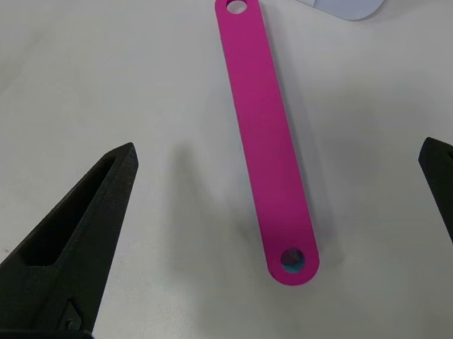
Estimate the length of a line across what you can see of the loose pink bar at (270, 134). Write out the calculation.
True span ~ 2.0 cm
Endpoints: (241, 141), (290, 131)
Span in pixels = sqrt((290 - 241)**2 + (141 - 131)**2) = 50 px
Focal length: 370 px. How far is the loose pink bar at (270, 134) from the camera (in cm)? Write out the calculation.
Depth = focal length * true span / span in pixels = 370 * 2.0 / 50 = 14.8 cm
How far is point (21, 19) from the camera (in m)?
0.186
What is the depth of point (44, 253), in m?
0.084
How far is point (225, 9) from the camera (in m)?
0.165
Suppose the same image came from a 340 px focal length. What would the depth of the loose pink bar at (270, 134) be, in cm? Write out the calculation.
Depth = focal length * true span / span in pixels = 340 * 2.0 / 50 = 13.6 cm
